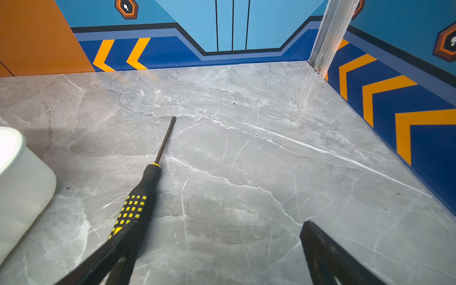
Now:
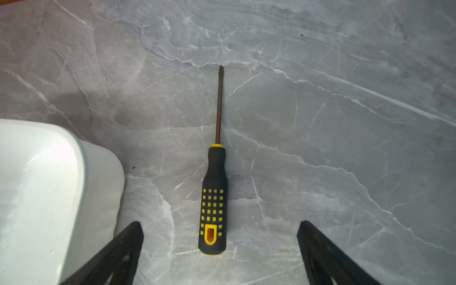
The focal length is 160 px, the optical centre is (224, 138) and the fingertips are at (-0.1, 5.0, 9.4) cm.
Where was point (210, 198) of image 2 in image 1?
[131, 203]
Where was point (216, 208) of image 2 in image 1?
[133, 212]
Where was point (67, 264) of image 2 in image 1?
out of view
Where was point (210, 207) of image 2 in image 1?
[128, 211]
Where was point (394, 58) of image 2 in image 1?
[293, 117]
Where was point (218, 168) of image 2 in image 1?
[149, 179]
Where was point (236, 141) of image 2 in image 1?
[174, 166]
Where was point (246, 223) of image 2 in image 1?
[167, 242]
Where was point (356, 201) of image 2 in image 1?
[273, 216]
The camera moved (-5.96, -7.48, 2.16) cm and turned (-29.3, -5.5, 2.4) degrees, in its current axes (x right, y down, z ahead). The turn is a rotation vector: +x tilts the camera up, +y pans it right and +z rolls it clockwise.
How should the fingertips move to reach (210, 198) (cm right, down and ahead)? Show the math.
In image 1: (131, 203)
Lens distortion: small
Corrected for the turn = (131, 203) rotated by (29.3, 5.5, -2.4) degrees = (157, 120)
Parallax in y = 120 - 198 = -78 px
Pixels from centre = 120 - 138 = -18 px
Depth = (focal length * move down - pixels from centre * move ahead) / parallax = (160 * (-7.48) - (-18) * 2.16) / (-78) = (-1196.8 - (-38.88)) / (-78) = -1157.92 / (-78) = 14.8 cm
Right of the camera ~ -1.3 cm
Down from the camera ~ 5.2 cm
From the fingertips = (right, down, depth) - fingertips = (-1.3, 5.2, 14.8) - (-0.1, 5.0, 9.4) = (-1.2, 0.2, 5.4) cm
Between the fingers? no
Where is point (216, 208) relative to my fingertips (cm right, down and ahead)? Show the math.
In image 1: (133, 212)
Lens distortion: small
Corrected for the turn = (133, 212) rotated by (29.3, 5.5, -2.4) degrees = (161, 127)
Parallax in y = 127 - 208 = -81 px
Pixels from centre = 127 - 138 = -11 px
Depth = (focal length * move down - pixels from centre * move ahead) / parallax = (160 * (-7.48) - (-11) * 2.16) / (-81) = (-1196.8 - (-23.76)) / (-81) = -1173.04 / (-81) = 14.5 cm
Right of the camera ~ -0.7 cm
Down from the camera ~ 6.0 cm
From the fingertips = (right, down, depth) - fingertips = (-0.7, 6.0, 14.5) - (-0.1, 5.0, 9.4) = (-0.6, 1.0, 5.1) cm
Between the fingers? no
